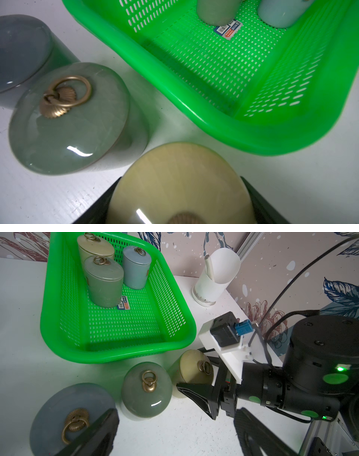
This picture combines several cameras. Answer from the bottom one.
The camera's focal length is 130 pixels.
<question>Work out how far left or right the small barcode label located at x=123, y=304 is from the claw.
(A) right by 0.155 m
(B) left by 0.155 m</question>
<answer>(B)</answer>
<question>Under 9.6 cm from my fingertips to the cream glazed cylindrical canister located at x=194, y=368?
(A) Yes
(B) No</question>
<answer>(B)</answer>
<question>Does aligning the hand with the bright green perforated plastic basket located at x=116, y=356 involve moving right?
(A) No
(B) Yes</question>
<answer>(A)</answer>
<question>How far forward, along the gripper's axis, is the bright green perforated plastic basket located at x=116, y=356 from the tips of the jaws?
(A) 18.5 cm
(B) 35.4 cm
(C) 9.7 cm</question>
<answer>(C)</answer>
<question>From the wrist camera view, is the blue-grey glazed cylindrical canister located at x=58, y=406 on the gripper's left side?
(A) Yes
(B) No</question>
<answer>(A)</answer>
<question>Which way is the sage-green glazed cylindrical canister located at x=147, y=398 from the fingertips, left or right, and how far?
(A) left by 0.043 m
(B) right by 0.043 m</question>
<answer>(A)</answer>
